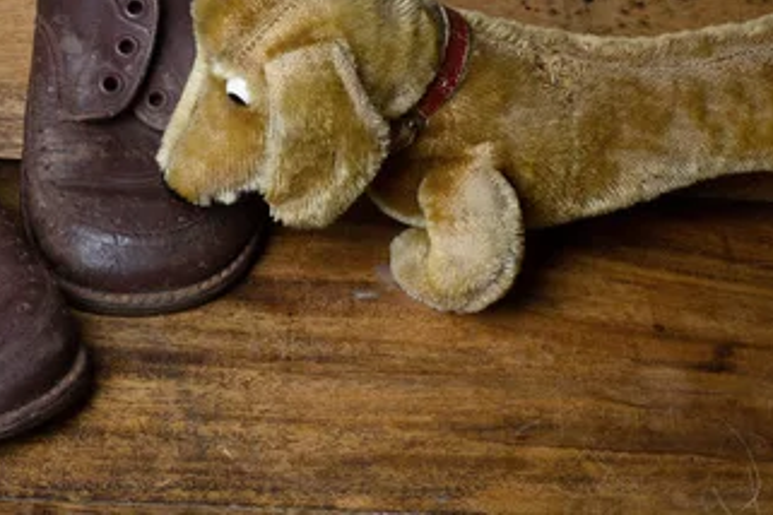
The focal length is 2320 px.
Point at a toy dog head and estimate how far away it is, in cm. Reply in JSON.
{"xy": [297, 70], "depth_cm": 60.1}
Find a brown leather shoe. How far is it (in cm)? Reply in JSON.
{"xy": [119, 75], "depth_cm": 66.6}
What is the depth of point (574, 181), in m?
0.642
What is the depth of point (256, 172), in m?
0.618
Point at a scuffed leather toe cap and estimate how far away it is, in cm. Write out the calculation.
Position in the image: (140, 244)
Endpoints: (30, 232), (254, 256)
Apparent span = √((254 - 30)² + (256 - 232)²) = 225 px
Actual span ≈ 6.4 cm
Depth = focal length · actual span / apparent span = 2320 · 6.4 / 225 = 66.0 cm
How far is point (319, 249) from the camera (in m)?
0.681
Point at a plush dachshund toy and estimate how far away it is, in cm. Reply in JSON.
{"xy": [528, 109], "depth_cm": 63.5}
